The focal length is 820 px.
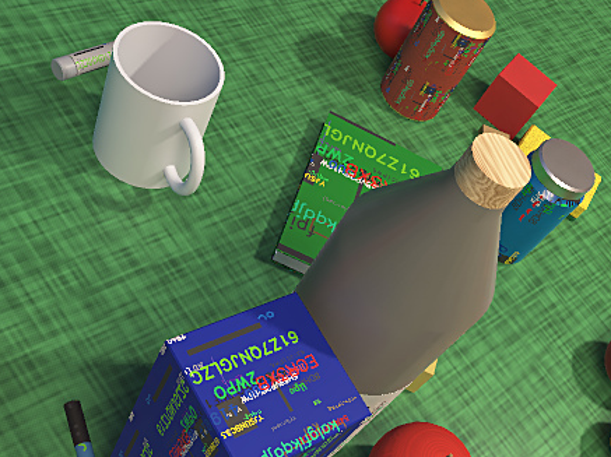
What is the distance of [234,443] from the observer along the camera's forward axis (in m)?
0.358

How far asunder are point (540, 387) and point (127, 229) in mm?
370

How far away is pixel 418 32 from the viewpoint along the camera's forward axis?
0.772 meters

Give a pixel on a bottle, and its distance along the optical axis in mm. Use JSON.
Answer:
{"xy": [413, 269], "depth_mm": 379}

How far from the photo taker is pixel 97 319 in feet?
1.945

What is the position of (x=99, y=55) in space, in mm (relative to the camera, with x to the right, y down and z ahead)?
(-168, -141, 712)

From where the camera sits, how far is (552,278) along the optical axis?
0.780 meters

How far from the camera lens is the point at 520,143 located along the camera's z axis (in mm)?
839

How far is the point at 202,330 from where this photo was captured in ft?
1.264

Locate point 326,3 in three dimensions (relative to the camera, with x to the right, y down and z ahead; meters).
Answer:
(0.023, -0.235, 0.889)

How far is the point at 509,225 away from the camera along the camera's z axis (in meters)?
0.724

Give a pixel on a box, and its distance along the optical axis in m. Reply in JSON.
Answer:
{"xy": [227, 431], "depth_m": 0.361}

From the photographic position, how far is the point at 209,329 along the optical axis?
15.23 inches
